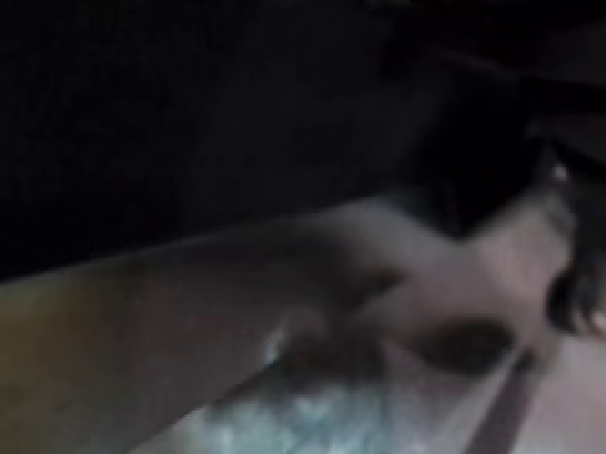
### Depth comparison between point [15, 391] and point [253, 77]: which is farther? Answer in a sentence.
That's point [253, 77].

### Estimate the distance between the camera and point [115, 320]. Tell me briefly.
Somewhere near 12.4 cm.

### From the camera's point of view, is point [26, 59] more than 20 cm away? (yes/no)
No

